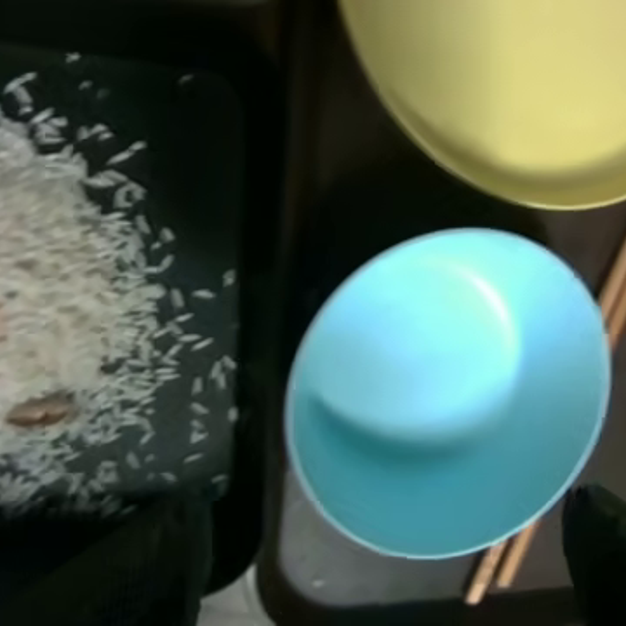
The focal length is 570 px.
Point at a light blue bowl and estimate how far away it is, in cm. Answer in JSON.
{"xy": [451, 388], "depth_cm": 24.4}
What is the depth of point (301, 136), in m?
0.21
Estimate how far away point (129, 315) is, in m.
0.20
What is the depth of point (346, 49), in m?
0.20
